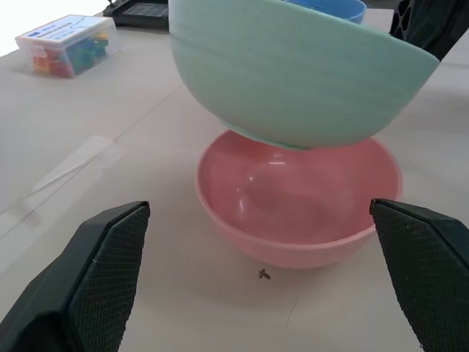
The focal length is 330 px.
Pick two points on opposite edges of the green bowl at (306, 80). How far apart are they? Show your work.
Physical size ≈ 12.1 cm
Edges: (172, 42), (402, 108)
Size in the image = √((402 - 172)² + (108 - 42)²) = 239 px
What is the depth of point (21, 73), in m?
0.554
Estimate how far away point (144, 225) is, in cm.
9.9
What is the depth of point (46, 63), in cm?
53.5
